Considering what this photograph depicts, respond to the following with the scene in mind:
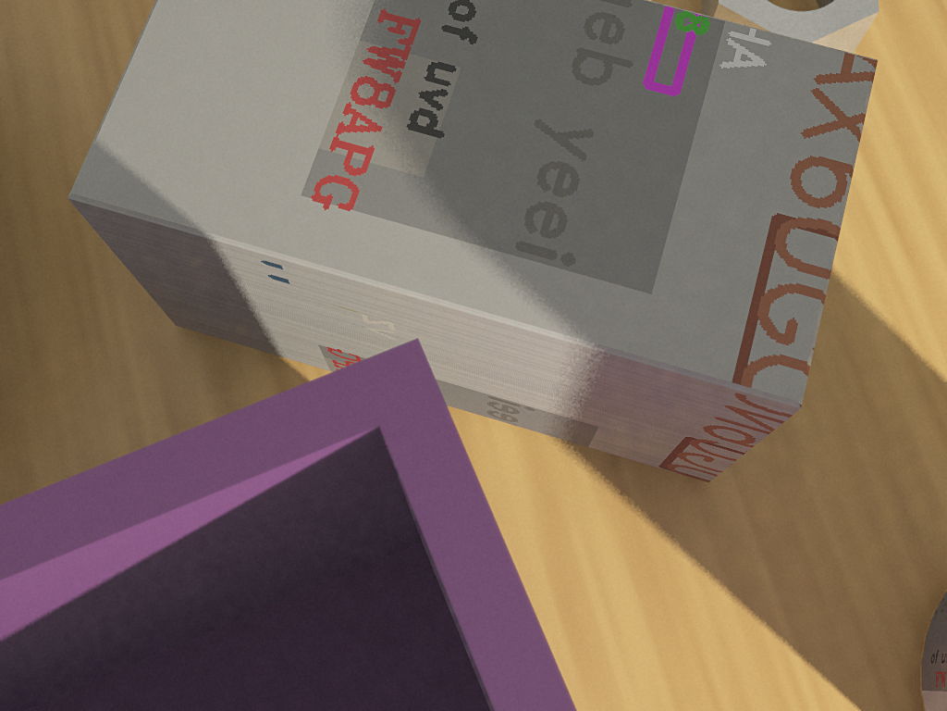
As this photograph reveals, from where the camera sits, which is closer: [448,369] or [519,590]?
[519,590]

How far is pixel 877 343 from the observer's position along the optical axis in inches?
10.07

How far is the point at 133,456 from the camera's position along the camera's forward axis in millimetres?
126

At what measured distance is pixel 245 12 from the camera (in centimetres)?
19.7

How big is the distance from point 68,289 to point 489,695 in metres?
0.18

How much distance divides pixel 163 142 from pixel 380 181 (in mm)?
39

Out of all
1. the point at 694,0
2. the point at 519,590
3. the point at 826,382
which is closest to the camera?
the point at 519,590

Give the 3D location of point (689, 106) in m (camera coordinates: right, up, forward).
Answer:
(0.038, 0.044, 0.192)

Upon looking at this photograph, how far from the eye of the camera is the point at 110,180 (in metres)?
0.19

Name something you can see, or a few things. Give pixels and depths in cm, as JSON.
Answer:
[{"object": "box", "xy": [496, 203], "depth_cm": 18.6}]

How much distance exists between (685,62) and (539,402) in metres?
0.07

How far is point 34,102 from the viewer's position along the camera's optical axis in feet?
0.90

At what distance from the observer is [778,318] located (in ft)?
0.59

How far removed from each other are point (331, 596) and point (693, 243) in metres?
0.11

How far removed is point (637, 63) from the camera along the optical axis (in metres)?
0.19

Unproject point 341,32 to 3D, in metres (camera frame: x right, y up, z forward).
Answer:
(-0.024, 0.059, 0.196)

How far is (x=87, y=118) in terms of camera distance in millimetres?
272

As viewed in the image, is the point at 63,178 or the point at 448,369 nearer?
the point at 448,369
